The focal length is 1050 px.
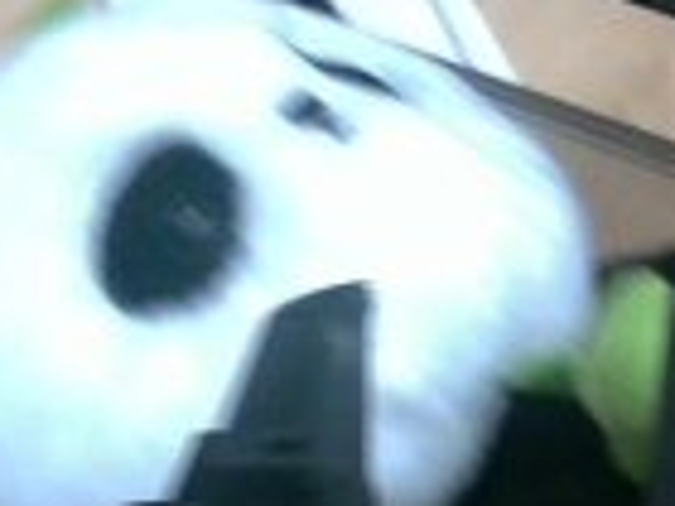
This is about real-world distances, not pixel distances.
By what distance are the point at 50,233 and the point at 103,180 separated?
0.01 m

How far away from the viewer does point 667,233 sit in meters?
0.23

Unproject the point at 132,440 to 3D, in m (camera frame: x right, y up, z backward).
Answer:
(-0.028, -0.026, -0.147)

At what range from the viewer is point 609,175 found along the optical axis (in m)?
0.23

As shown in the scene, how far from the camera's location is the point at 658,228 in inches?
9.00

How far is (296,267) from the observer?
0.16m

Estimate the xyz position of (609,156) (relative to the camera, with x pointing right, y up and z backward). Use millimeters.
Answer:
(61, 21, -231)

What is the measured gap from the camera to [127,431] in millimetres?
148

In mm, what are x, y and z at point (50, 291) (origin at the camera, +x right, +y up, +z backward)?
(-41, -6, -156)

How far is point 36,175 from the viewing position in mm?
163

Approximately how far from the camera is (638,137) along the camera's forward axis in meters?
0.23

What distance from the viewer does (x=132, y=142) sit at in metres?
0.16

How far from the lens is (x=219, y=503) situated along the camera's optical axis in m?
0.08
